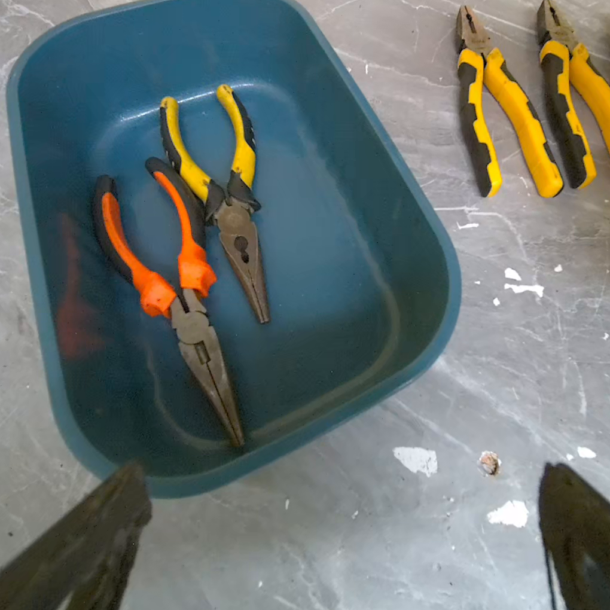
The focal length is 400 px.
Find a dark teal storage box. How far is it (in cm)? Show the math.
Location: (438, 259)
Edges: (31, 279), (420, 188)
Size in the image = √((420 - 31)² + (279 - 188)²) = 400 px
Physical size ≈ 16.6 cm
Distance = focal length × physical size / size in the image = 400 × 16.6 / 400 = 16.6 cm
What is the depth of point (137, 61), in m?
0.26
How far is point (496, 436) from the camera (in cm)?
20.6
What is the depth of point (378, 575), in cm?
17.9
